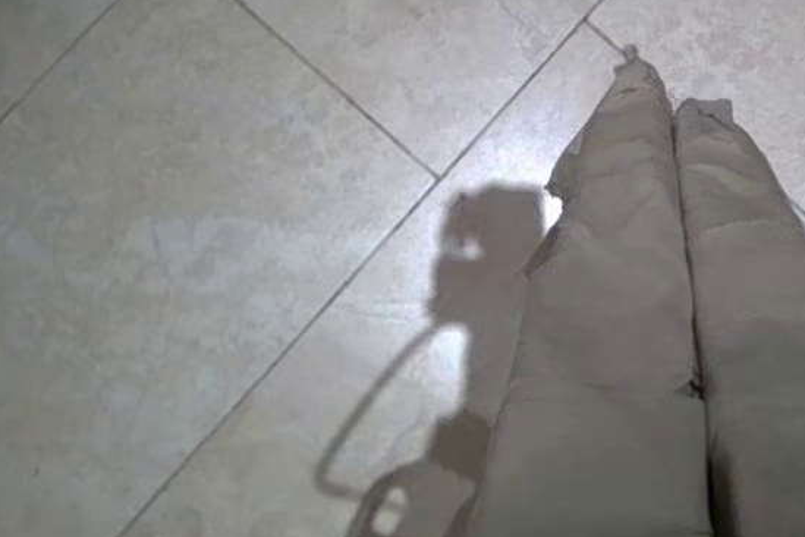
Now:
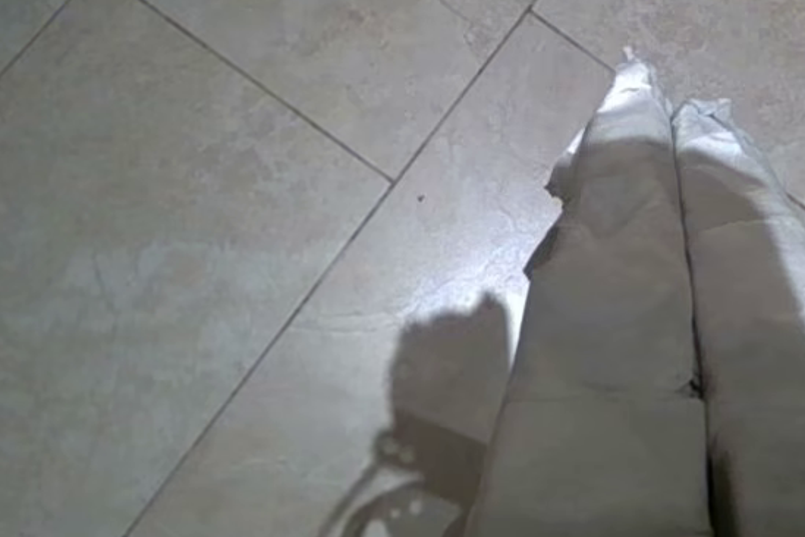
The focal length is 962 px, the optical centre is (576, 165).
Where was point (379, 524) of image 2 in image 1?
[398, 493]
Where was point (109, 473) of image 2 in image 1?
[154, 426]
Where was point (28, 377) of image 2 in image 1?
[86, 330]
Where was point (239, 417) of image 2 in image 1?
[276, 387]
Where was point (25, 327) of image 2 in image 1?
[86, 284]
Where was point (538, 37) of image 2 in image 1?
[592, 47]
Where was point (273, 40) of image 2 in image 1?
[335, 28]
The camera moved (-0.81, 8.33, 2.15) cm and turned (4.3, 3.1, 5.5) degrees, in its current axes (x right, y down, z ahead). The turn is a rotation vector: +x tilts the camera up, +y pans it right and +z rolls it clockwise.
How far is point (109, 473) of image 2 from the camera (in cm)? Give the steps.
Same point in image 1: (154, 426)
Lens distortion: small
Without the rotation = (154, 426) rotated by (-4.3, -3.1, -5.5) degrees = (111, 557)
Parallax in y = 557 - 473 = 84 px
Pixels from centre = 557 - 165 = 392 px
Depth = (focal length × move down - pixels from centre × move ahead) / parallax = (962 × 8.33 - 392 × 2.15) / 84 = (8013.46 - 842.8) / 84 = 7170.66 / 84 = 85.4 cm
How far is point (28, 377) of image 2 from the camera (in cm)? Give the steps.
Same point in image 1: (86, 330)
Lens distortion: small
Without the rotation = (86, 330) rotated by (-4.3, -3.1, -5.5) degrees = (32, 463)
Parallax in y = 463 - 377 = 86 px
Pixels from centre = 463 - 165 = 298 px
Depth = (focal length × move down - pixels from centre × move ahead) / parallax = (962 × 8.33 - 298 × 2.15) / 86 = (8013.46 - 640.7) / 86 = 7372.76 / 86 = 85.7 cm
